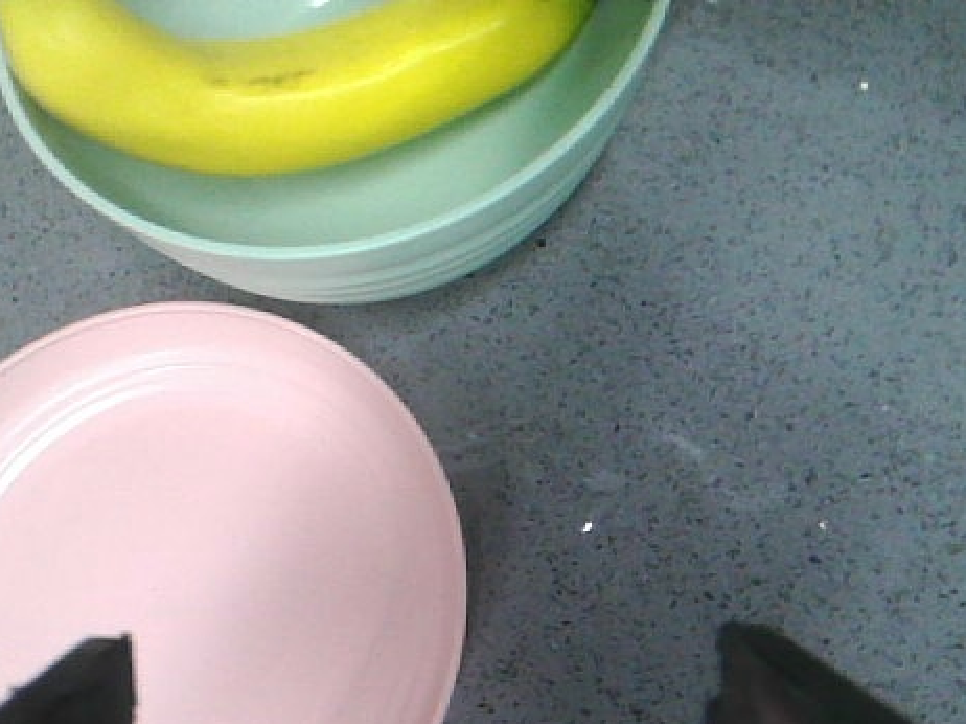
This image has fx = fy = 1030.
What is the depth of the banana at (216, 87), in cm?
30.9
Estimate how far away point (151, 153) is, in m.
0.308
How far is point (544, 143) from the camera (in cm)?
34.3
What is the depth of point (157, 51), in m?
0.293
